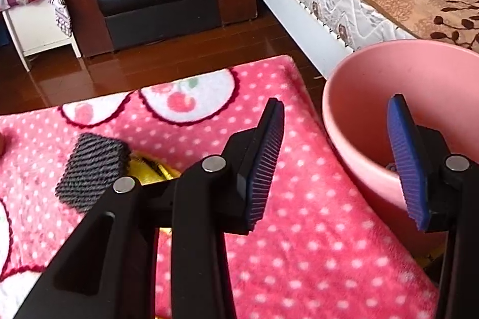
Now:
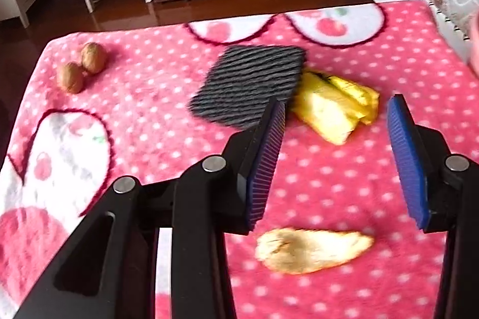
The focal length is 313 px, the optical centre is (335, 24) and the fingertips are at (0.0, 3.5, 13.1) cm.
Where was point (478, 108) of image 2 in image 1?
[323, 191]
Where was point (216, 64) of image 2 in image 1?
[73, 152]
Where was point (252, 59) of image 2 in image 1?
[93, 150]
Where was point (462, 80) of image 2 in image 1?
[308, 156]
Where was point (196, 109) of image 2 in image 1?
[59, 195]
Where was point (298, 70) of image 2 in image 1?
[122, 164]
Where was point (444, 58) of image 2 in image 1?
[292, 130]
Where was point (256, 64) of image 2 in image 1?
[95, 155]
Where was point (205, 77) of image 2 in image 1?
[66, 164]
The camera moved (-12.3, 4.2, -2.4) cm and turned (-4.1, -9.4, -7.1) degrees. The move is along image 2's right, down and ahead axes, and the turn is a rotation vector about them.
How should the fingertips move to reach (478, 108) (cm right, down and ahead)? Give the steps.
In image 1: (323, 191)
Lens distortion: too large to triangulate
Estimated depth ≈ 26.6 cm
Right of the camera ≈ 13.6 cm
Down from the camera ≈ 7.9 cm
From the fingertips = (right, down, depth) - fingertips = (13.6, 7.9, 26.6) - (0.0, 3.5, 13.1) = (13.6, 4.4, 13.5) cm
Between the fingers? no
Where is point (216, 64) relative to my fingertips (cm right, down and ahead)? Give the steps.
In image 1: (73, 152)
Lens distortion: too large to triangulate
Estimated depth ≈ 28.4 cm
Right of the camera ≈ -11.4 cm
Down from the camera ≈ 3.9 cm
From the fingertips = (right, down, depth) - fingertips = (-11.4, 3.9, 28.4) - (0.0, 3.5, 13.1) = (-11.4, 0.4, 15.3) cm
Between the fingers? no
